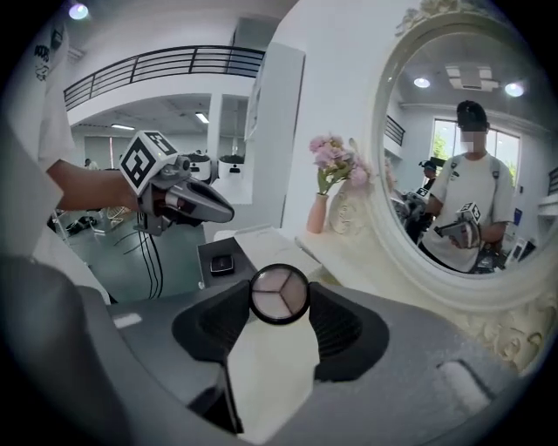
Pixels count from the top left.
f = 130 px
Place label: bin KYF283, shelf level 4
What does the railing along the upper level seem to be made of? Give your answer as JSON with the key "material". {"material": "metal"}
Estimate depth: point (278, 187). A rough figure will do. approx. 91 cm
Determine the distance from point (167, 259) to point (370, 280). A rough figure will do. approx. 176 cm
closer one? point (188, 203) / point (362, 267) point (188, 203)
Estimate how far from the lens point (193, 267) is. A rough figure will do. approx. 118 cm
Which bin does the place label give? The label gives bin KYF283.
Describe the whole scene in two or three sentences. A gripper holds a small round item with a black rim and three sections above a light-coloured tabletop in a bright white room. To the right is an ornate white oval mirror reflecting a person in a dark cap and light shirt, with a vase of flowers next to it. On the left, an arm holds another gripper device with a black and white marker on it, and a balcony with a dark railing is behind.
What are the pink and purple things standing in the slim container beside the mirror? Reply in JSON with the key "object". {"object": "flowers"}
